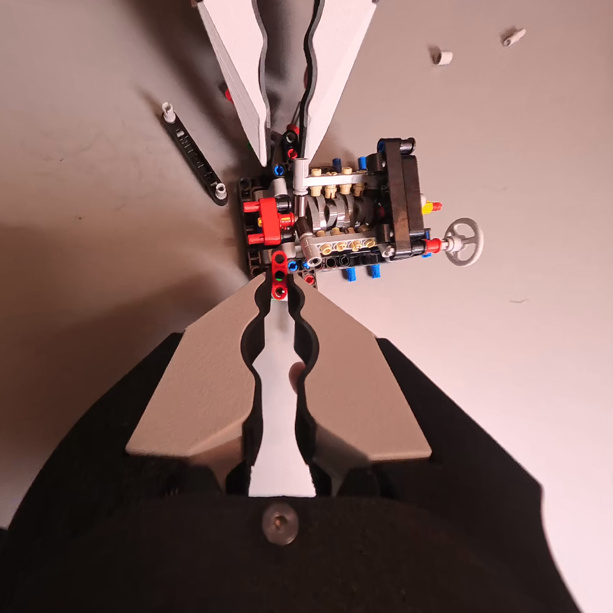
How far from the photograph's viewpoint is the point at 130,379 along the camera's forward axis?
7.8cm

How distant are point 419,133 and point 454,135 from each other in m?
0.026

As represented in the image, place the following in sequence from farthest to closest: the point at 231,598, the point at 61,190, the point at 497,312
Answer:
the point at 497,312
the point at 61,190
the point at 231,598

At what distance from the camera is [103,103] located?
0.159 metres

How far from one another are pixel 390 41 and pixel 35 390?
29.2cm

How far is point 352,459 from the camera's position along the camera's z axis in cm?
6.7

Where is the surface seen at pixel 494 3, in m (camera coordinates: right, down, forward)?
(0.128, -0.211, 0.228)

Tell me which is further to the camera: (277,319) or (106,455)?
(277,319)

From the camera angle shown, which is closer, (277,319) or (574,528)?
(277,319)

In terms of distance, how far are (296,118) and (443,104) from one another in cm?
10.3

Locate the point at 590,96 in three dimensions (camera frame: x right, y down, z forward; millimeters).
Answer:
(206, -154, 247)

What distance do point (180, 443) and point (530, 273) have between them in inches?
9.77

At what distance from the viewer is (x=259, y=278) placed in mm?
124

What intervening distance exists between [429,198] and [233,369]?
18.3cm

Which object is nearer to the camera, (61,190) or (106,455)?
(106,455)

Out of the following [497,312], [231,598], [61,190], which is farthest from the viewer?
[497,312]

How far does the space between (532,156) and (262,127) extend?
0.200m

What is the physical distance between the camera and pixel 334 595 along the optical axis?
0.043m

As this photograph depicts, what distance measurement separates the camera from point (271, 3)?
0.186 metres

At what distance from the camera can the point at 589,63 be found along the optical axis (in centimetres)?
24.8

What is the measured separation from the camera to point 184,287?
0.167 metres

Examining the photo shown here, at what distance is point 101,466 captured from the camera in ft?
0.190

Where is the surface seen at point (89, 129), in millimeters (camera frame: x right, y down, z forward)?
(-117, -95, 157)
